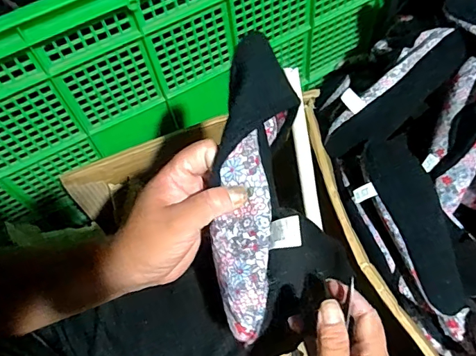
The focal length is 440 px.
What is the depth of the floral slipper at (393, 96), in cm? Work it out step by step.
Edge pixels: (331, 158), (461, 32)
True size across the line of sight ≈ 27.8 cm
Apparent size = √((461 − 331)² + (158 − 32)²) = 181 px
Depth = focal length × true size / apparent size = 440 × 27.8 / 181 = 67.6 cm
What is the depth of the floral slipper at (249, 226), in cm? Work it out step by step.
Edge pixels: (268, 42), (227, 321)
True size across the line of sight ≈ 21.5 cm
Apparent size = √((268 − 227)² + (321 − 42)²) = 282 px
Depth = focal length × true size / apparent size = 440 × 21.5 / 282 = 33.5 cm
